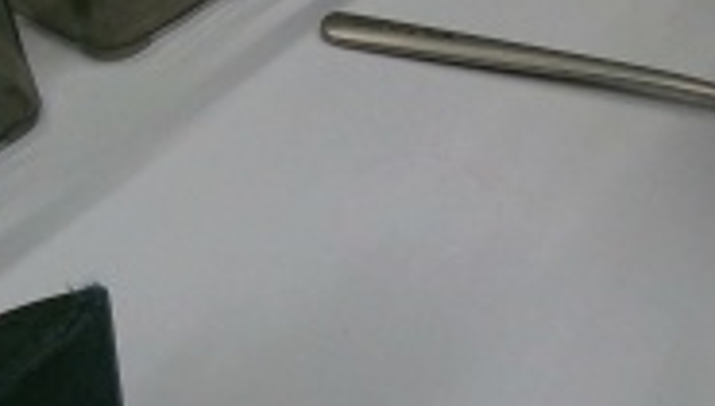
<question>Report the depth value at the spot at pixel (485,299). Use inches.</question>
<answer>It's about 7.1 in away.</answer>
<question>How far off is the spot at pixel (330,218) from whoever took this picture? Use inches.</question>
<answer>About 7.8 in.</answer>
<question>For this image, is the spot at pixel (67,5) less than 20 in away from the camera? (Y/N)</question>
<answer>Y</answer>
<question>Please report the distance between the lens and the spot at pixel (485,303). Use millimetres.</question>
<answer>It's about 180 mm away.</answer>
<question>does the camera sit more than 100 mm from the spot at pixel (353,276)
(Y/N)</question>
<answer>Y</answer>
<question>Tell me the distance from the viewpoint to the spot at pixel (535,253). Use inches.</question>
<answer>Close to 7.5 in.</answer>
